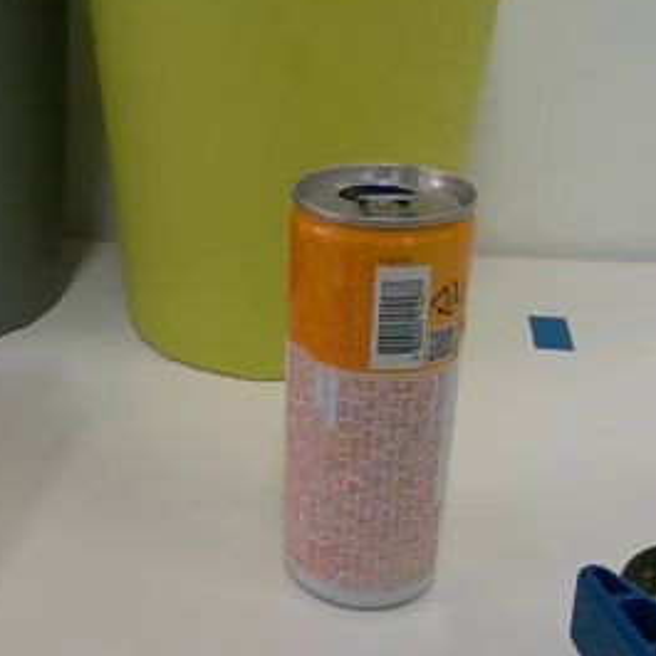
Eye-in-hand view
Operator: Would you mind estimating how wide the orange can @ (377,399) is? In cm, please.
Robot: 4.9
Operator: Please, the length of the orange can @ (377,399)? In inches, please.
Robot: 5.5
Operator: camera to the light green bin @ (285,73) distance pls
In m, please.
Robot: 0.377
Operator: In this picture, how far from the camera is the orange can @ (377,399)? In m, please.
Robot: 0.274
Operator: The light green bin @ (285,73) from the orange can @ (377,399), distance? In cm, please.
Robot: 15.9
